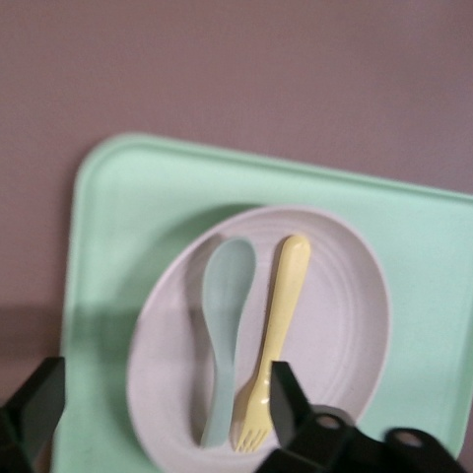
Measured from the camera, the fork seen at 280,325 is 247 mm away.
Relative to the jaws, the side-to-side position of the fork seen at 280,325 is 68 mm right.
To bring the tool in line with the plate seen at 336,325, nudge it right.
